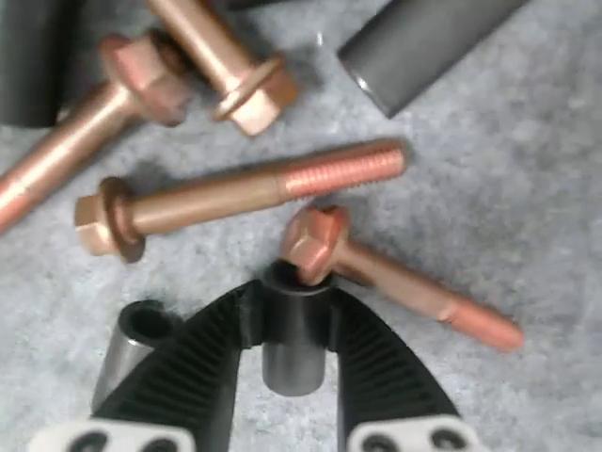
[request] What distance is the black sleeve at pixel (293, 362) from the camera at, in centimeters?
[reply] 11.9 cm
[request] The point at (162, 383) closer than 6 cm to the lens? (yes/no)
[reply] no
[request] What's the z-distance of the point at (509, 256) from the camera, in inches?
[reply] 4.8 in
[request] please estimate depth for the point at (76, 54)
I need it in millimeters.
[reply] 112 mm
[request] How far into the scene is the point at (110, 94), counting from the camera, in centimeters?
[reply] 10.5 cm
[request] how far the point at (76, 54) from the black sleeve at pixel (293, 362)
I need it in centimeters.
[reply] 10.0 cm
